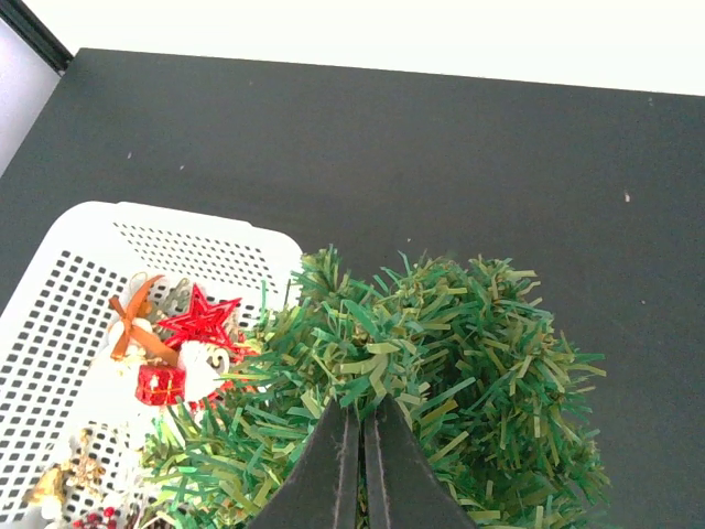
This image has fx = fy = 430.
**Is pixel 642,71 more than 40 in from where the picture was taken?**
Nope.

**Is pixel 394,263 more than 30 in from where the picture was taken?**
Nope.

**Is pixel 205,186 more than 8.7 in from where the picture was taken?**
Yep.

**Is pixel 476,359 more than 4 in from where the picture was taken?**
Yep.

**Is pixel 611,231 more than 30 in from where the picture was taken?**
Nope.

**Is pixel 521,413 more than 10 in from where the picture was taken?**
Nope.

